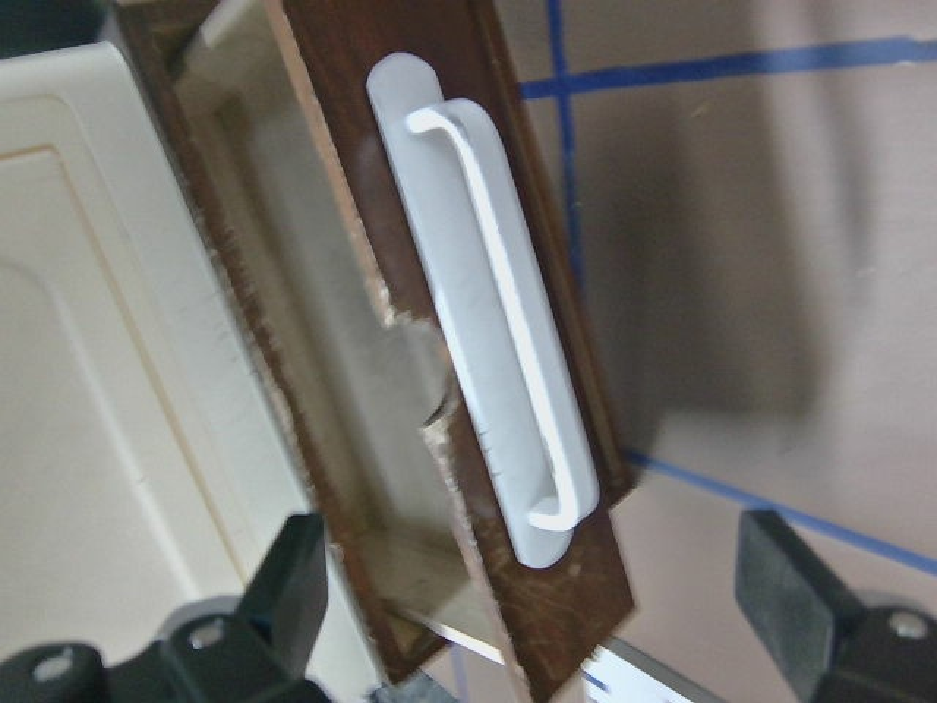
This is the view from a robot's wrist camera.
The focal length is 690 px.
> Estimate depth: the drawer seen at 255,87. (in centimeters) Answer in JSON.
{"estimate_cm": 30.2}
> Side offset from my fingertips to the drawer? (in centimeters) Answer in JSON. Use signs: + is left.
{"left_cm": 11.5}
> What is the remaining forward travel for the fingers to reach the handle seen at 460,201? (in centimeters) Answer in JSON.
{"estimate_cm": 10.9}
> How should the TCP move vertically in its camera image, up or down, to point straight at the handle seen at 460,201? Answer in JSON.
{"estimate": "up"}
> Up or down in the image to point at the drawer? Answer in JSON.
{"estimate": "up"}
